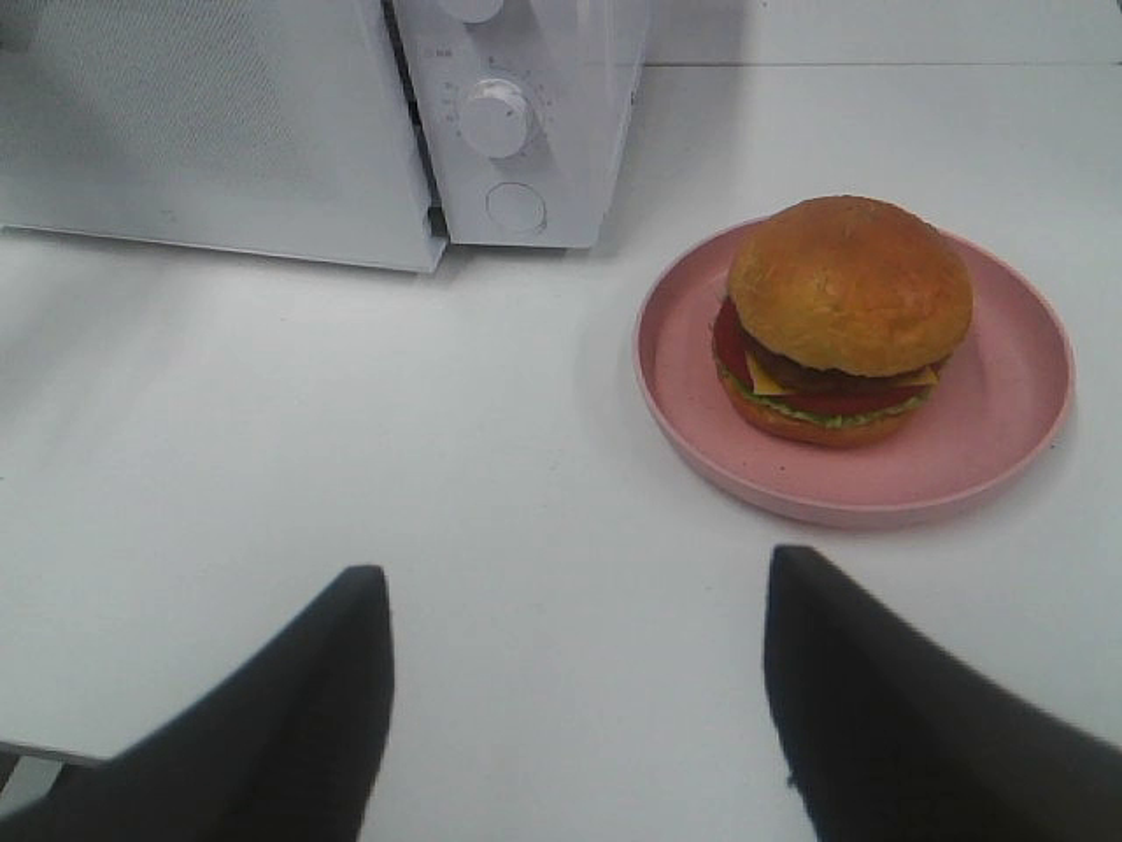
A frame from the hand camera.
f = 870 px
**Could you estimate the x, y, z coordinates of the burger relative to the camera? I'd like them in m, and the axes are x forward, y left, z up.**
(0.365, -0.117, 0.030)

